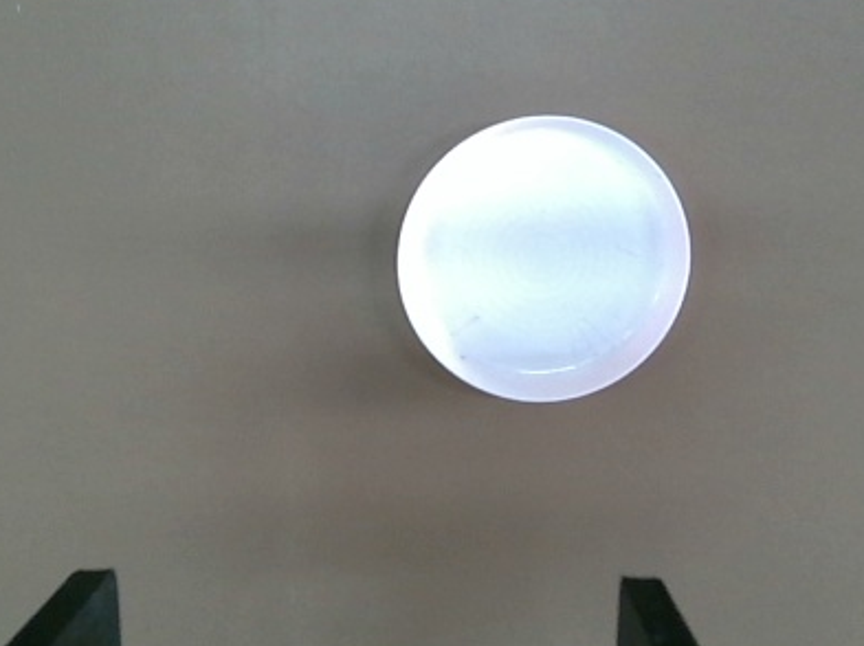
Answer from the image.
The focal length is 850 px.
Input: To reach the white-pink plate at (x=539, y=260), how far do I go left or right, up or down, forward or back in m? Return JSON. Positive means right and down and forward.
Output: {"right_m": 0.084, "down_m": -0.032, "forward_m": 0.395}
